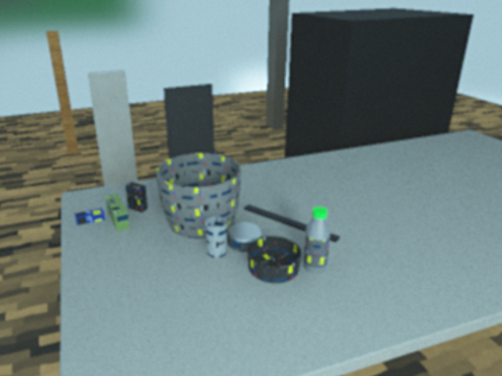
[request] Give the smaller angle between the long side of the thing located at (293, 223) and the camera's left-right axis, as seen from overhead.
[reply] 35°
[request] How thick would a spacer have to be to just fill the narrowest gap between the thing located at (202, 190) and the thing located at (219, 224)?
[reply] 2.1 centimeters
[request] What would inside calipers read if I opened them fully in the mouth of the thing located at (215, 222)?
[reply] 4.4 centimeters
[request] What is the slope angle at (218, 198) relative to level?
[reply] 88°
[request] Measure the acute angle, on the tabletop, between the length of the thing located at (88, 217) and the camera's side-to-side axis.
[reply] 26°
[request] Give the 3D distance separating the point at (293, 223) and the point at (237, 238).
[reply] 18.4 centimeters
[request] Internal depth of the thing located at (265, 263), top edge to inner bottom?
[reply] 3.7 centimeters
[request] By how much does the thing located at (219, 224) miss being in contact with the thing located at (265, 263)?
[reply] 5.8 centimeters
